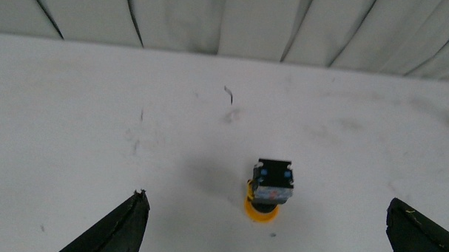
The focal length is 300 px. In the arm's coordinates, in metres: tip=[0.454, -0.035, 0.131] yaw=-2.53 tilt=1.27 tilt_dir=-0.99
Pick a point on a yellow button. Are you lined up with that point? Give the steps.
Yellow button: at (271, 187)
Spot straight below the gripper: below the image
Error right in the image ≈ 0.042 m
Error up in the image ≈ 0.089 m
Image right, in the arm's axes = (cos(yaw), sin(yaw)) = (cos(-2.53), sin(-2.53)) = (-0.819, -0.574)
Image up, in the arm's axes = (-sin(yaw), cos(yaw)) = (0.574, -0.819)
Move = error right * image right + error up * image up = 0.042 * (-0.819, -0.574) + 0.089 * (0.574, -0.819) = (0.017, -0.097) m
New position = tip + move = (0.454, -0.035) + (0.017, -0.097) = (0.471, -0.132) m
Distance to move = sqrt(0.017^2 + (-0.097)^2) = 0.098 m
Lined up (within 0.02 m)? 0.098 >= 0.02, so no
